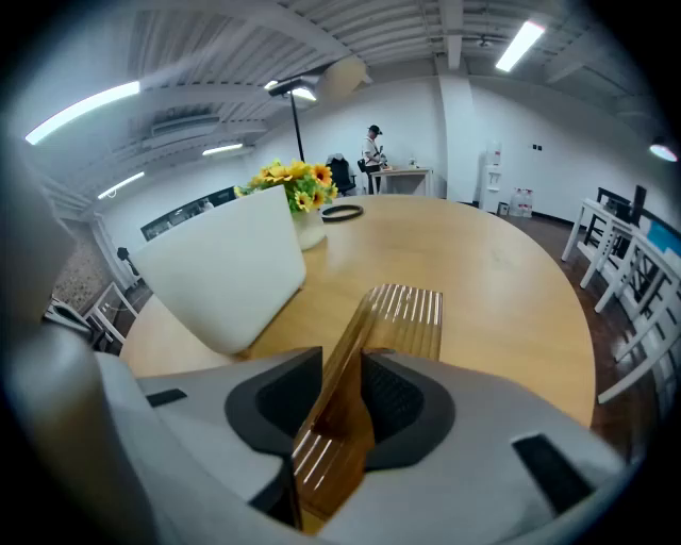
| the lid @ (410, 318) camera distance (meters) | 0.137 |
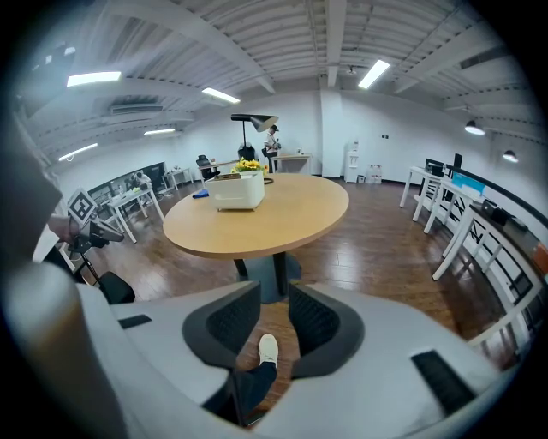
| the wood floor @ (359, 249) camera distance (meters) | 1.134 |
